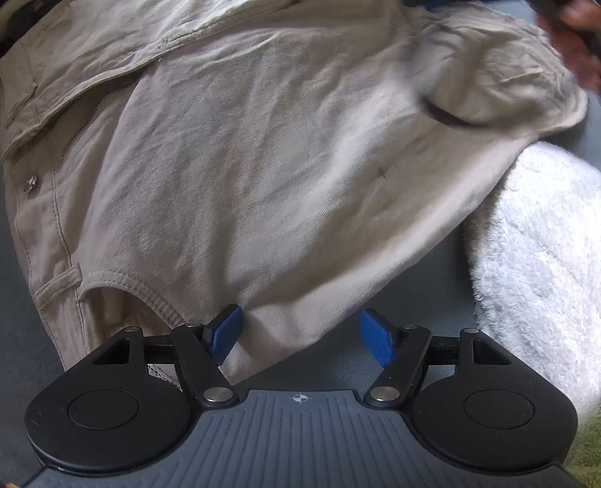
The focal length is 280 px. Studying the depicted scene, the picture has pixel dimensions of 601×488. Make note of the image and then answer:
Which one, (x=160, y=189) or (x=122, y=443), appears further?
(x=160, y=189)

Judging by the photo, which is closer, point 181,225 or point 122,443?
point 122,443

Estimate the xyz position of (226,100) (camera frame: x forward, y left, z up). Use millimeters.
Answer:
(133, 41, 81)

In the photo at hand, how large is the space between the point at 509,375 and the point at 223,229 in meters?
0.13

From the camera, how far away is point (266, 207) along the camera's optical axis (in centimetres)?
13.8

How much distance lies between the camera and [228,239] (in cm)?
13.7

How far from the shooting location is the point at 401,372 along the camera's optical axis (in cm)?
7.1

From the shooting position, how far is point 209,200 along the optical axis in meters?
0.13

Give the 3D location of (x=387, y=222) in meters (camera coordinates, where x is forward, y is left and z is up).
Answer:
(0.146, -0.045, 0.016)

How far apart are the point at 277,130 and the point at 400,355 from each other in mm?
118

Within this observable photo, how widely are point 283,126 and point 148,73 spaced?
0.305ft

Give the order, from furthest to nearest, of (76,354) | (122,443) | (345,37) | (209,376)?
1. (345,37)
2. (76,354)
3. (209,376)
4. (122,443)

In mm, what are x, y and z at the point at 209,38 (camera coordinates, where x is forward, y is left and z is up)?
(132, 58, 132)

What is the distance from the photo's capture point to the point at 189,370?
2.82 inches

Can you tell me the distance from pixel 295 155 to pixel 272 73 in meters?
0.05

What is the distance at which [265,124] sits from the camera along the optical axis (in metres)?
0.14

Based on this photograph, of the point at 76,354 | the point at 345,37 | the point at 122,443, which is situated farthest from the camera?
the point at 345,37

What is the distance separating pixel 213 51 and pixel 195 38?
2.0 centimetres

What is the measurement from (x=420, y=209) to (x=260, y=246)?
9.0cm

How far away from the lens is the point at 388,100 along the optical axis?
0.471 feet

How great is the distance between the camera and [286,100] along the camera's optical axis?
13.7 cm

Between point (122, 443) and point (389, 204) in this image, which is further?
point (389, 204)

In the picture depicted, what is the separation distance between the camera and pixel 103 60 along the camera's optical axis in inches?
4.75
